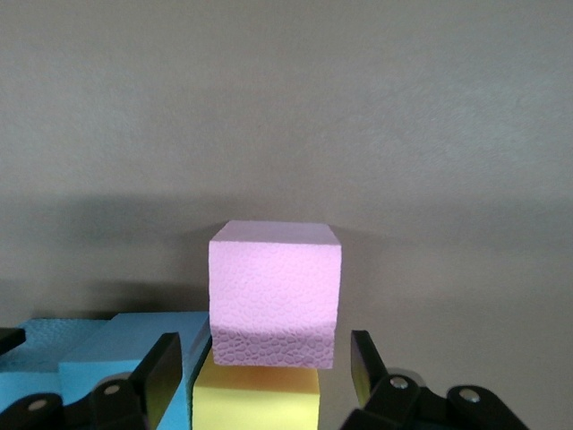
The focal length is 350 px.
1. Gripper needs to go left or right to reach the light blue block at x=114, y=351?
Left
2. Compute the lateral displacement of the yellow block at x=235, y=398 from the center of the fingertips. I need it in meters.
Left by 0.014 m
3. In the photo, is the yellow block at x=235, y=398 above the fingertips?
No
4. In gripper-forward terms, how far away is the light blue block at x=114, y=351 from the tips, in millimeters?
10 mm
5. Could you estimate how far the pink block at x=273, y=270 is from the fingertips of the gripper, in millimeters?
37 mm
